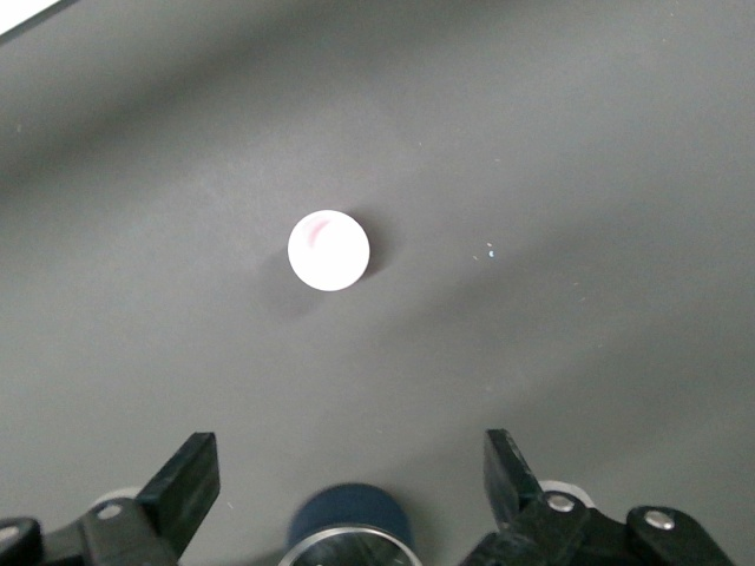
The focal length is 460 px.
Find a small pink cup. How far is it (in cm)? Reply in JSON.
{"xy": [328, 250], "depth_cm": 51.7}
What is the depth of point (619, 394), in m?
0.579
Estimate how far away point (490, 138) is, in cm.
50.8
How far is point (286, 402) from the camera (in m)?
0.553
